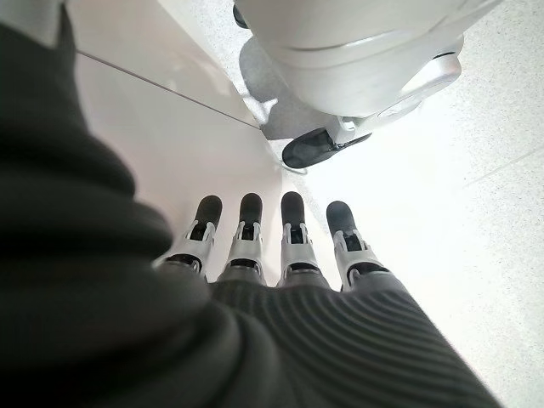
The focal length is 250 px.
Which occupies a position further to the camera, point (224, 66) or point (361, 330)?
point (224, 66)

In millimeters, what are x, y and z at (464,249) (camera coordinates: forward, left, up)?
(484, -411, -84)

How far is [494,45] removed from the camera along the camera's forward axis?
1.400 feet

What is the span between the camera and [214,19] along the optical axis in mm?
525

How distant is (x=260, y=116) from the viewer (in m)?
0.532

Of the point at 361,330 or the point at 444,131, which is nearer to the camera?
the point at 361,330

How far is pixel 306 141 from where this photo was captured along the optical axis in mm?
500

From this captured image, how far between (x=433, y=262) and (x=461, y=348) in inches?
7.24

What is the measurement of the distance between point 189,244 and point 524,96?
0.636 meters

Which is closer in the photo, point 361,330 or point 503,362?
point 361,330

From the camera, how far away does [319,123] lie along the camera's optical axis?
1.678ft

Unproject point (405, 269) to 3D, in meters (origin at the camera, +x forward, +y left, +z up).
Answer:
(0.505, -0.308, -0.126)

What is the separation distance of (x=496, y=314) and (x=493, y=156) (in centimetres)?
30.2

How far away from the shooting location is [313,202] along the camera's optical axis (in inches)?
20.65

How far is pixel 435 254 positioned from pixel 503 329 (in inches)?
7.61

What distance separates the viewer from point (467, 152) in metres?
0.465

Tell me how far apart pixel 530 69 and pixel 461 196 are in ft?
0.800

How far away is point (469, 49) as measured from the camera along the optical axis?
17.19 inches

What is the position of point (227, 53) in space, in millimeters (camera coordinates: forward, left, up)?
(530, 48, 317)

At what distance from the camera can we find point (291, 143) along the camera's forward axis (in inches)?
20.38

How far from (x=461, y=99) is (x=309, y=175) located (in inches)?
11.66
